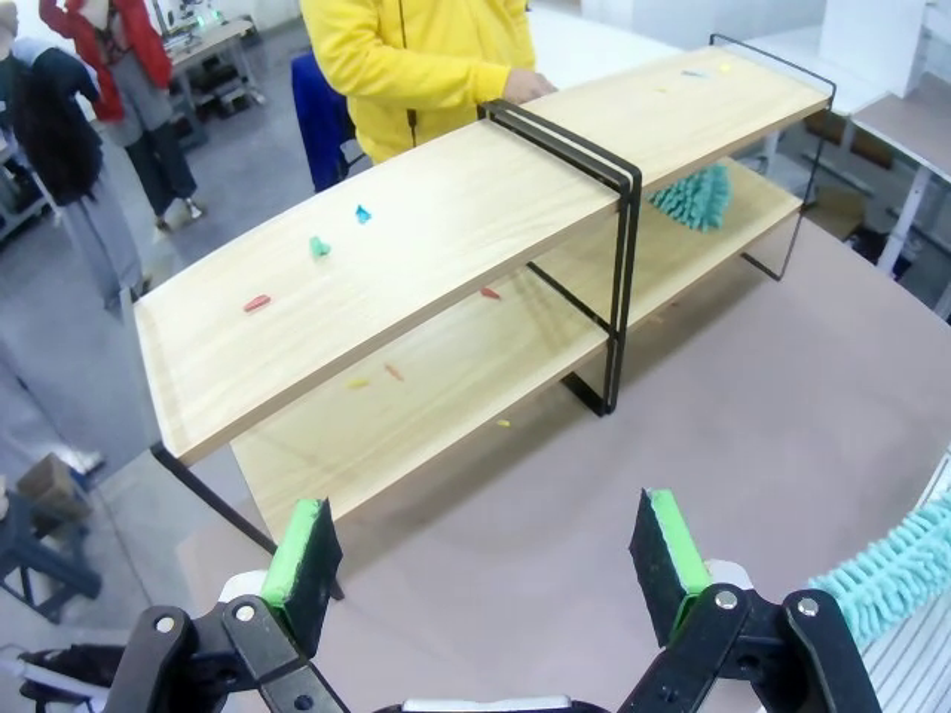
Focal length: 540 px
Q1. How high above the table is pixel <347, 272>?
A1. 34.1 cm

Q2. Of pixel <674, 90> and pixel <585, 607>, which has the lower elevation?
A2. pixel <585, 607>

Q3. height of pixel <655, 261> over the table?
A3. 16.2 cm

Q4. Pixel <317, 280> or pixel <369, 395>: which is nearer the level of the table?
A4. pixel <369, 395>

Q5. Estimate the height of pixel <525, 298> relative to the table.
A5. 16.1 cm

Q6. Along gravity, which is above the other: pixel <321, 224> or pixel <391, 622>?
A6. pixel <321, 224>

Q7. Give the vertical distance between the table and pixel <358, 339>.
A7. 34.0 cm

